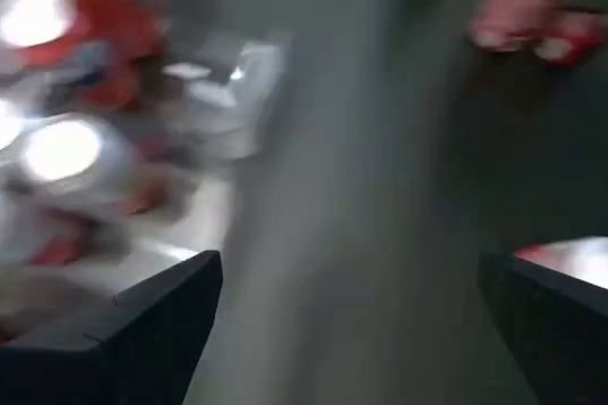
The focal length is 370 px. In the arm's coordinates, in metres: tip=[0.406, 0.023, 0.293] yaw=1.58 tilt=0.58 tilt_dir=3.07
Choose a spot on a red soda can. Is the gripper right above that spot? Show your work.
Red soda can: at (508, 24)
Going straight down, the gripper lands at: (316, 286)
Error right in the image: about 0.207 m
Error up in the image: about 0.278 m
Image right, in the arm's axes = (cos(yaw), sin(yaw)) = (cos(1.58), sin(1.58)) = (-0.009, 1.000)
Image up, in the arm's axes = (-sin(yaw), cos(yaw)) = (-1.000, -0.009)
Move = error right * image right + error up * image up = 0.207 * (-0.009, 1.000) + 0.278 * (-1.000, -0.009) = (-0.280, 0.204) m
Target = tip + move = (0.406, 0.023) + (-0.280, 0.204) = (0.126, 0.227) m
Distance to move = sqrt((-0.280)^2 + 0.204^2) = 0.346 m
Lined up (within 0.02 m)? 0.346 >= 0.02, so no
